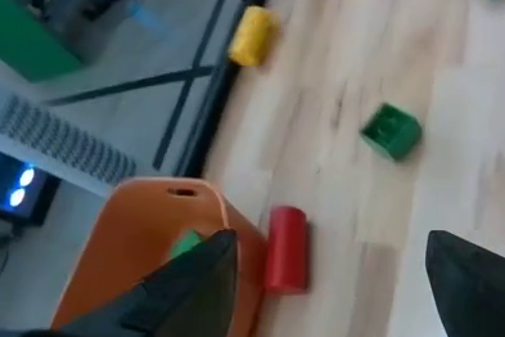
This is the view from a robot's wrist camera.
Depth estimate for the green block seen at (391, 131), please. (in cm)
30.8cm
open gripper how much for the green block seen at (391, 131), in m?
0.040m
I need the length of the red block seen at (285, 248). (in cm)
6.5cm
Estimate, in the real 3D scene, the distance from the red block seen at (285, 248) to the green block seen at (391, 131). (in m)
0.116m
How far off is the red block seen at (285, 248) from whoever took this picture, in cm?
30.5cm
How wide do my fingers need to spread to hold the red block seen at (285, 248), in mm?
32mm
